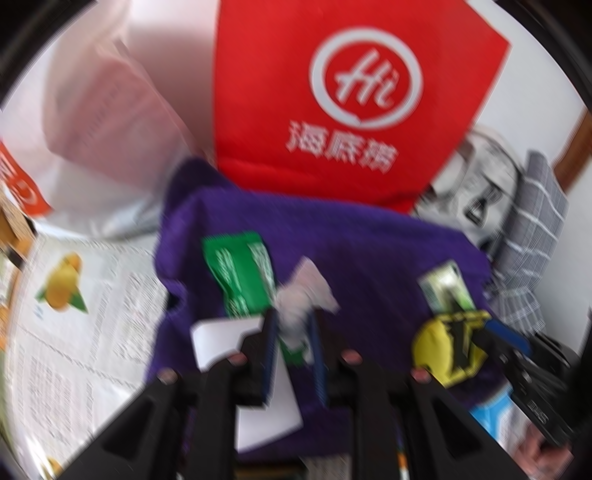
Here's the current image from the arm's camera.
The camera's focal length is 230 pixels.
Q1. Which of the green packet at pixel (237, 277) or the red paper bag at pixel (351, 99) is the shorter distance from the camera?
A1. red paper bag

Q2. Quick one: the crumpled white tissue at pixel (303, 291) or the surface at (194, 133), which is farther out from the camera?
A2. surface at (194, 133)

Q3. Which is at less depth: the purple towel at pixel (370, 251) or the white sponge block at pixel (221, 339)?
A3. white sponge block

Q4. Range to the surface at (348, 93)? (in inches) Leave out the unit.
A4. 5

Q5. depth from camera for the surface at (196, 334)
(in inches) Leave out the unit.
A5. 5

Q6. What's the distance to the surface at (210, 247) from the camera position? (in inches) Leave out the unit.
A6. 7

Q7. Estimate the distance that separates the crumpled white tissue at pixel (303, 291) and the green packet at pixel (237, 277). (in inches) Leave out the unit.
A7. 3

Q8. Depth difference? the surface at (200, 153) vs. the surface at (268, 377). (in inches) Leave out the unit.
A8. 5

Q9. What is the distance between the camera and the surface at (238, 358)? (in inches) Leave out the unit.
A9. 3

